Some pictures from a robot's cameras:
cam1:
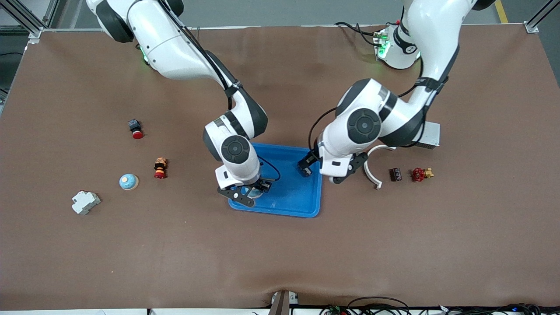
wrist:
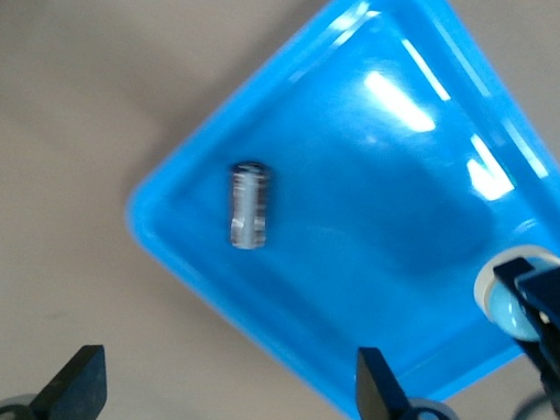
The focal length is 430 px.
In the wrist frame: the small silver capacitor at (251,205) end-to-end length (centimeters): 6.5
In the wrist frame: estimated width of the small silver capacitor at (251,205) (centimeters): 2.7
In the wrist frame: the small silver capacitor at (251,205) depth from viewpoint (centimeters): 30.9
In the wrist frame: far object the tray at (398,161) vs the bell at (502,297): tray
